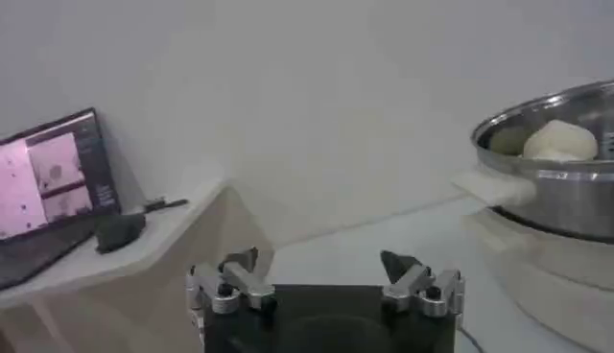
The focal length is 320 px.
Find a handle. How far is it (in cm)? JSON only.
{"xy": [500, 189], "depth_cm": 30.8}
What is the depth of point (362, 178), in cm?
72.2
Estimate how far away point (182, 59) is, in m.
0.688
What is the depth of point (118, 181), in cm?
78.4
